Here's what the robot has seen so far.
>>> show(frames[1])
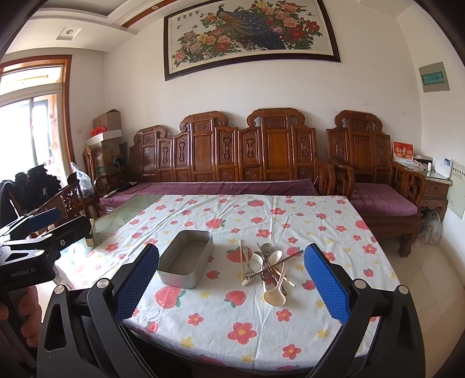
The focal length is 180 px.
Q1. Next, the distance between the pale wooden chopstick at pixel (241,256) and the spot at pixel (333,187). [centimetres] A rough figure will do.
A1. 71

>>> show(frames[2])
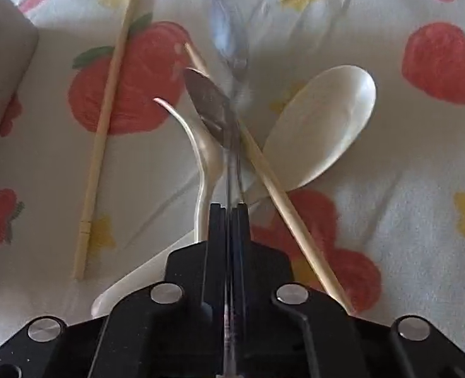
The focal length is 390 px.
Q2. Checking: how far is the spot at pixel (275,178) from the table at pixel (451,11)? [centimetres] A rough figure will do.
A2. 13

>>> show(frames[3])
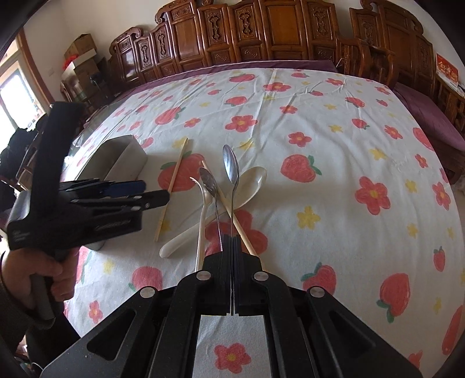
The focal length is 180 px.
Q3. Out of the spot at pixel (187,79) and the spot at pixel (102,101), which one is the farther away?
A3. spot at pixel (102,101)

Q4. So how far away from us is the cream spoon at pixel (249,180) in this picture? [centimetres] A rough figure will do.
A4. 21

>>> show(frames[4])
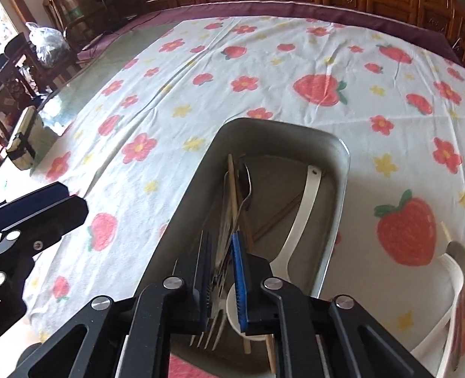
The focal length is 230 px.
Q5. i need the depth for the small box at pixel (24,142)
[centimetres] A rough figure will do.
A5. 34

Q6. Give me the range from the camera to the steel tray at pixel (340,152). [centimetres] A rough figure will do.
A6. 19

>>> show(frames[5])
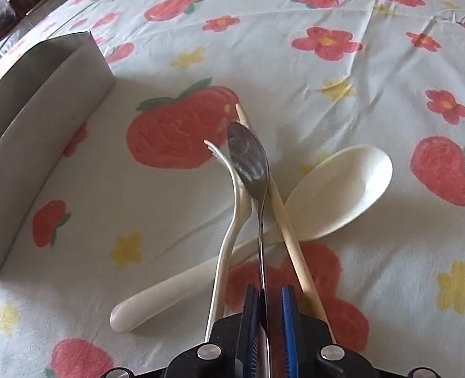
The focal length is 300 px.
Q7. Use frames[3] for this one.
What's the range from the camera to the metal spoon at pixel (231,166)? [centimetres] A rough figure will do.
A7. 18

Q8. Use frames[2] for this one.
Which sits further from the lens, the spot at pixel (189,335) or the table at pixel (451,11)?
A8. table at pixel (451,11)

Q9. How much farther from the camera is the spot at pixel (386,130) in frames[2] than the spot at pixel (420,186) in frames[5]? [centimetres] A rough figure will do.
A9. 2

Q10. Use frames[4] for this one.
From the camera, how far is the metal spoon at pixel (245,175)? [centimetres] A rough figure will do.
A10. 24

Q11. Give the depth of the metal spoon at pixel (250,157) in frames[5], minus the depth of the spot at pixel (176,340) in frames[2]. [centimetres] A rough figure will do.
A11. 6

